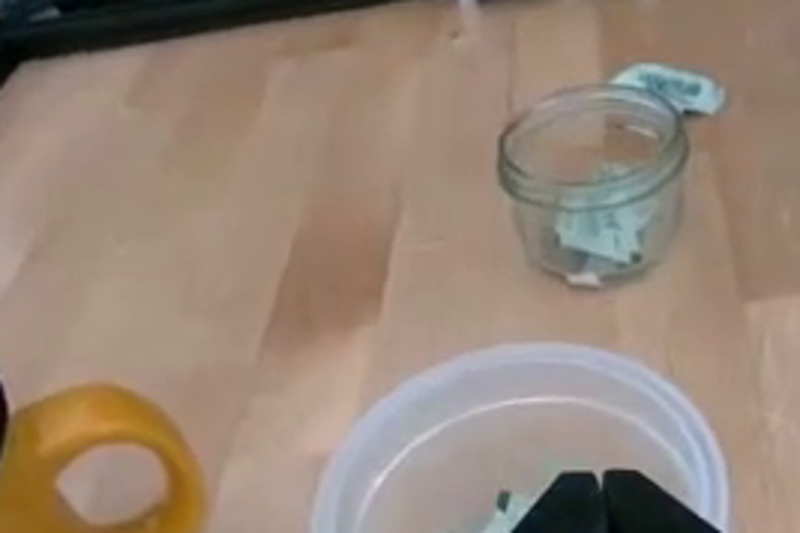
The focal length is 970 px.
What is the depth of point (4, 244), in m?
0.484
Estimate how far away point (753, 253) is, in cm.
37.7
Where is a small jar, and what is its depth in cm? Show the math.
Location: (594, 148)
Endpoints: (593, 88), (593, 285)
Span in pixels = 285 - 88 = 197 px
Physical span ≈ 8.0 cm
Distance = focal length × physical span / span in pixels = 970 × 8.0 / 197 = 39.4 cm
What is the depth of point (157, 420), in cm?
27.4
